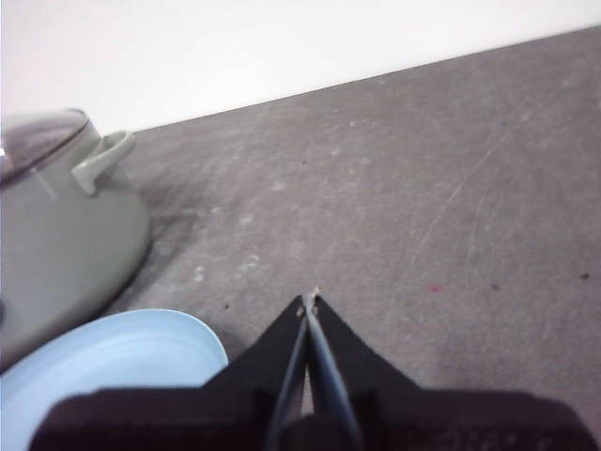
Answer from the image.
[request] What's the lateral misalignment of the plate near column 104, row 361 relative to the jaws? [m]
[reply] 0.148 meters left
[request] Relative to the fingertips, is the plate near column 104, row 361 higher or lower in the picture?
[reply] lower
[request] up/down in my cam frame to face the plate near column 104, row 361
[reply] down
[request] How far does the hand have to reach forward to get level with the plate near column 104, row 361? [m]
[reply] 0.139 meters
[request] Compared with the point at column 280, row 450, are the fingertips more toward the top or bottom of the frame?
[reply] top
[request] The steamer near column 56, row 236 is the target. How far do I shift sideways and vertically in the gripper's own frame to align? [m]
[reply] 0.185 meters left; 0.050 meters down
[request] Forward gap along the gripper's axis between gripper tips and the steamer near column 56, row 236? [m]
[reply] 0.176 meters
